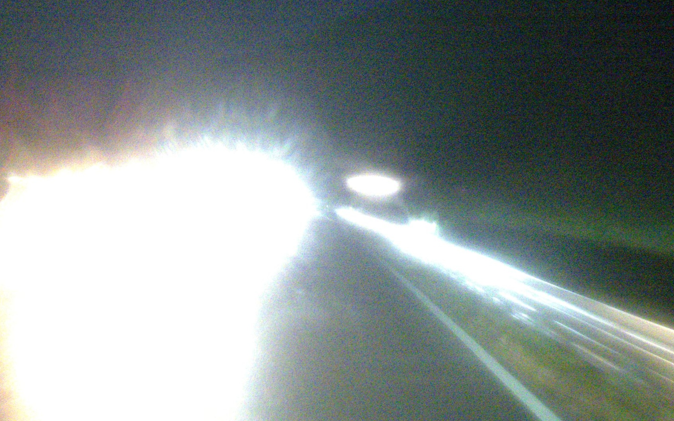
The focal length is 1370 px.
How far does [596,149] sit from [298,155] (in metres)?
44.2

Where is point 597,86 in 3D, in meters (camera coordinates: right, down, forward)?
(6.68, -3.15, 35.11)

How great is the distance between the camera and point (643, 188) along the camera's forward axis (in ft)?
86.9

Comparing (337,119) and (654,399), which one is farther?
(337,119)

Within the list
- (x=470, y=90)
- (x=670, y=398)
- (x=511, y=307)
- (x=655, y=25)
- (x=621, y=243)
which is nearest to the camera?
(x=670, y=398)

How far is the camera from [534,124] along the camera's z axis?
41385 millimetres

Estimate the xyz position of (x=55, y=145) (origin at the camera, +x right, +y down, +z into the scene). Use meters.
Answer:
(-7.37, -1.69, 35.97)

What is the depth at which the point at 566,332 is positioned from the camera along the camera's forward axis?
13677 mm

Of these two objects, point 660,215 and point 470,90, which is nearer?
point 660,215

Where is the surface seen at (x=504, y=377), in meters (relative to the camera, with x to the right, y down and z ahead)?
(1.44, 1.43, 11.80)

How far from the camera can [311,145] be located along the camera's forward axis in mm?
78739

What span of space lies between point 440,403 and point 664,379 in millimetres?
1992

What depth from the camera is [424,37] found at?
7812 cm

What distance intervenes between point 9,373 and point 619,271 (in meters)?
10.5

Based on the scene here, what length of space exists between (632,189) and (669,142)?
1.20m

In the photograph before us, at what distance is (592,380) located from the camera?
1064cm

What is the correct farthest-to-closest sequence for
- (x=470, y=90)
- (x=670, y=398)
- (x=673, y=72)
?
(x=470, y=90), (x=673, y=72), (x=670, y=398)

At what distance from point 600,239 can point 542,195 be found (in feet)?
46.2

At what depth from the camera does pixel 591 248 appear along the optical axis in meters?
23.9

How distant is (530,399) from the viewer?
417 inches

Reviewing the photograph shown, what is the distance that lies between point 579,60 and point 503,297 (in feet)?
68.5

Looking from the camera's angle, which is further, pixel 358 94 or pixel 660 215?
pixel 358 94

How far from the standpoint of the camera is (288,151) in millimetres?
78724
